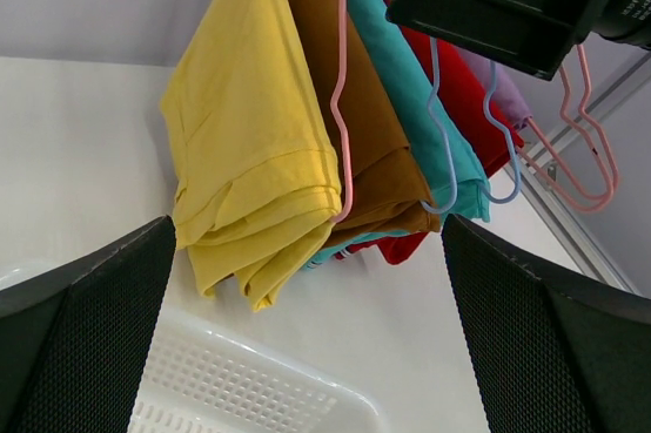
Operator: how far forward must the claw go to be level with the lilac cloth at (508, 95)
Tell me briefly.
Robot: Approx. 9.9 inches.
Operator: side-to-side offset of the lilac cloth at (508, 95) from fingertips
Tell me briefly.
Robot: About 7.5 inches to the right.
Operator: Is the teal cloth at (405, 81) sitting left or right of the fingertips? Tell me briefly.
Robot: My answer: right.
